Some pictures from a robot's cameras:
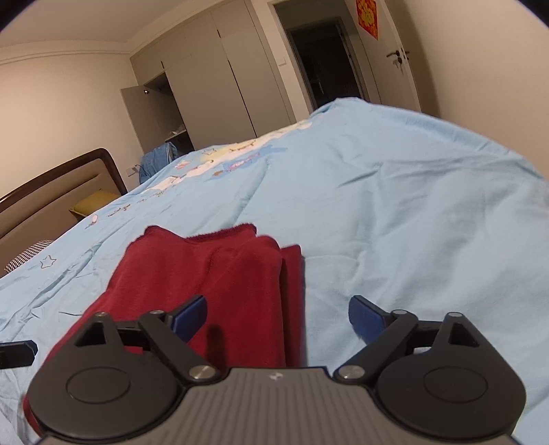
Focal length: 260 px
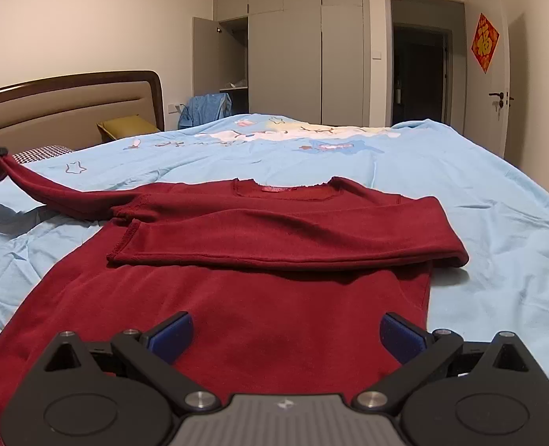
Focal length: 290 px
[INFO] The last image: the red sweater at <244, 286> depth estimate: 24.0 cm
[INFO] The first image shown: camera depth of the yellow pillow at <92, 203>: 162.1 cm
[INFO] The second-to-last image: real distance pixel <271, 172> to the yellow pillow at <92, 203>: 181.6 cm
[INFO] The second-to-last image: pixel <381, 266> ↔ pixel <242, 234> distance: 14.5 cm
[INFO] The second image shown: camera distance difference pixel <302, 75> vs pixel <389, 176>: 220.7 cm
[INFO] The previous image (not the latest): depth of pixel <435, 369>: 5.0 cm
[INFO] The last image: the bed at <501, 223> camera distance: 32.8 cm
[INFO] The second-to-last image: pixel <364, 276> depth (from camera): 18.2 cm
